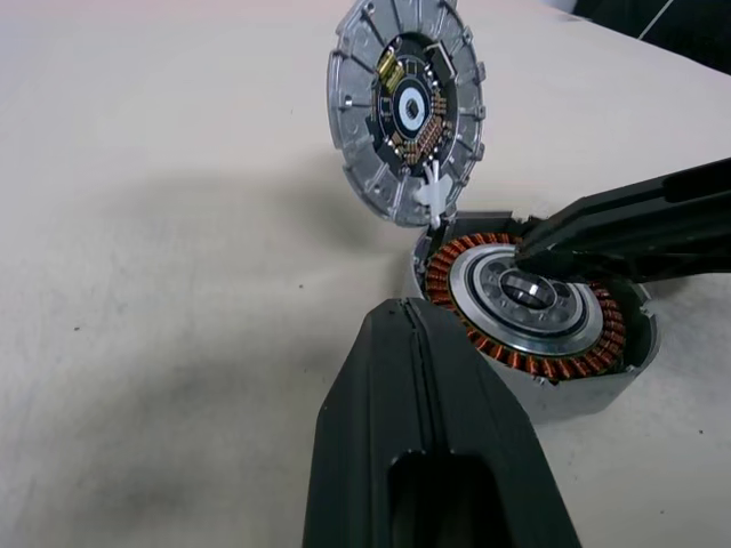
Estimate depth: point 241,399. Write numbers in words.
Fifteen centimetres.
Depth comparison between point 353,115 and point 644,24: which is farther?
Point 644,24.
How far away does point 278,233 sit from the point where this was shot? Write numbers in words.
Twenty-two centimetres.
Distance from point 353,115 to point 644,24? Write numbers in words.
Eighty-three centimetres.
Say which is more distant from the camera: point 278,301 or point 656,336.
Point 278,301.
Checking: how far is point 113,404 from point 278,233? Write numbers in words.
Eleven centimetres.
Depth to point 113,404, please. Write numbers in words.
Fourteen centimetres.
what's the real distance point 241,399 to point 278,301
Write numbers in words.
Five centimetres.
